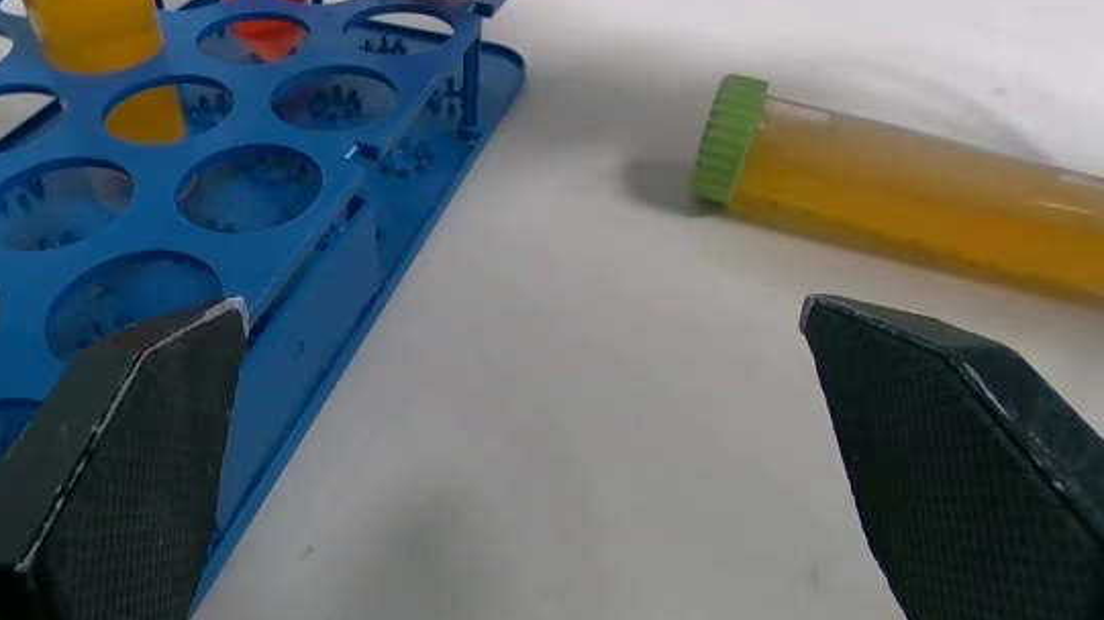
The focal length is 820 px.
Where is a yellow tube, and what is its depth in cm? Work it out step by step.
Pixel: (866, 184)
Opposite edges: (892, 256), (927, 135)
Apparent size = √((927 - 892)² + (256 - 135)²) = 126 px
Real size ≈ 3.1 cm
Depth = focal length × real size / apparent size = 820 × 3.1 / 126 = 20.2 cm
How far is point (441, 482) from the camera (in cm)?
16.2
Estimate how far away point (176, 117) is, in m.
0.198
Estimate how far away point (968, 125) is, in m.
0.250
